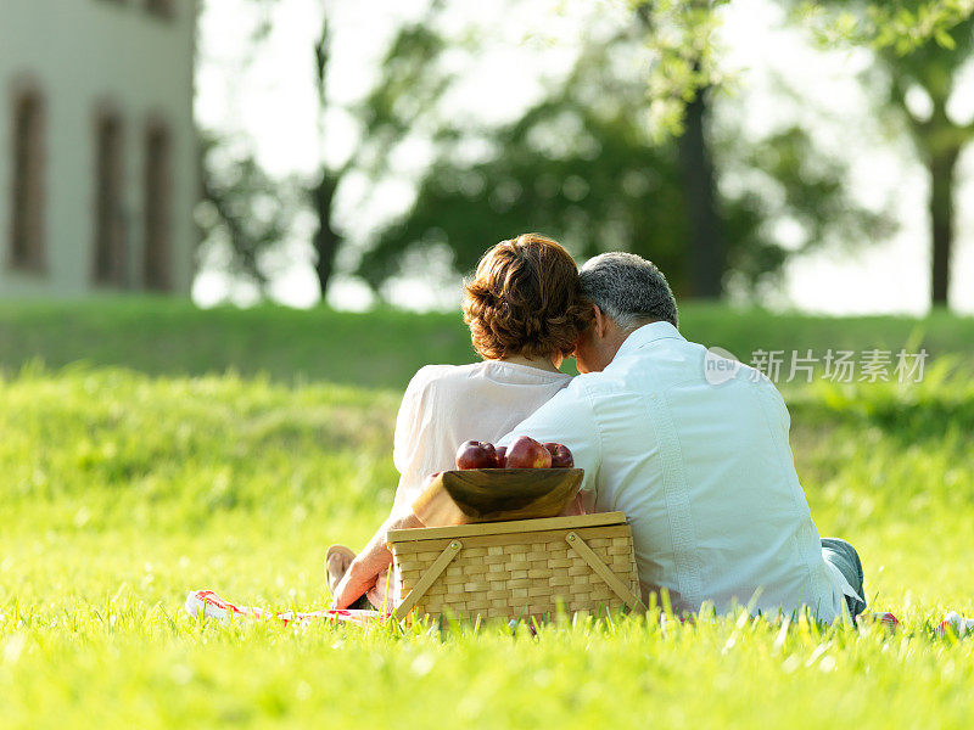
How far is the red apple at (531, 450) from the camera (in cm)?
776.6
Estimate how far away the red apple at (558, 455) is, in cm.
797.3
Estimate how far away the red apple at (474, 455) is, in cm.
783.6
